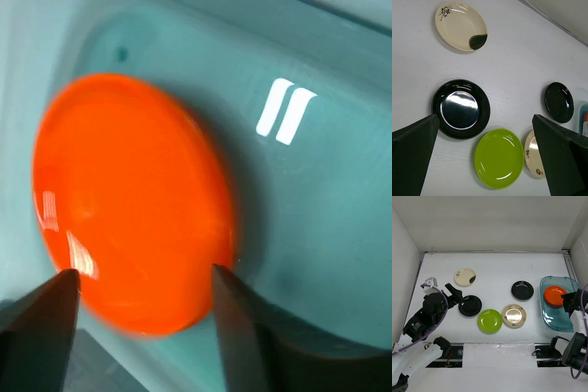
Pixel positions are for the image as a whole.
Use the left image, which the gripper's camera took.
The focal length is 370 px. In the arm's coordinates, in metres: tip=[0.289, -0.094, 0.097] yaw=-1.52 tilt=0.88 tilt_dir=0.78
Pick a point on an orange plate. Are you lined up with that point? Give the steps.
Orange plate: pixel (133, 200)
Spot straight below the gripper: (200, 249)
Gap right in the image: about -0.041 m
Gap up in the image: about 0.020 m
Image right, in the arm's axes = (cos(yaw), sin(yaw)) = (cos(-1.52), sin(-1.52)) = (0.051, -0.999)
Image up, in the arm's axes = (-sin(yaw), cos(yaw)) = (0.999, 0.051)
Move = gap right * image right + gap up * image up = -0.041 * (0.051, -0.999) + 0.020 * (0.999, 0.051) = (0.018, 0.042) m
Target = tip + move = (0.289, -0.094) + (0.018, 0.042) = (0.307, -0.052) m
Distance to move = sqrt(0.018^2 + 0.042^2) = 0.046 m
Lined up (within 0.02 m)? 0.046 >= 0.02, so no
